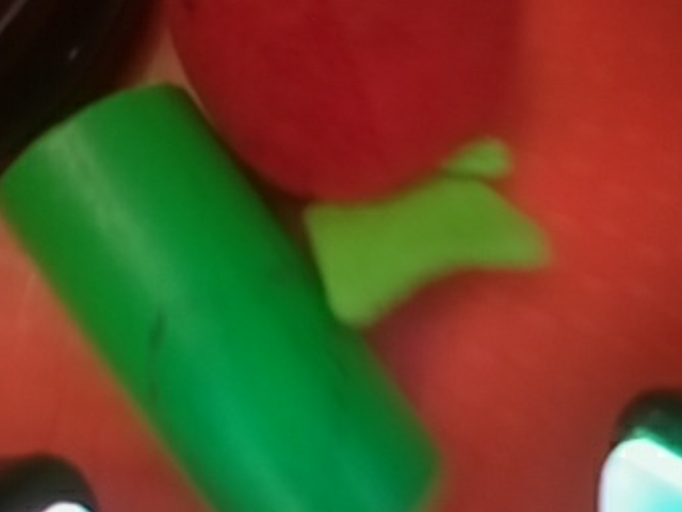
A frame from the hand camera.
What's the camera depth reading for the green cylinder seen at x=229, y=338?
75 mm.
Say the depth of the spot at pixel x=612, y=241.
105 mm.
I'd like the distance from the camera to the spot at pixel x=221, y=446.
76 mm.
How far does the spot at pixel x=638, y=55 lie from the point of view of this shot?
108 mm.
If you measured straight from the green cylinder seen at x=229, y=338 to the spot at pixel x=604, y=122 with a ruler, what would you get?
71 mm.
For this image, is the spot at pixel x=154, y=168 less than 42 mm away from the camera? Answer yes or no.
No.
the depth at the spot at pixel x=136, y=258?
75 mm.
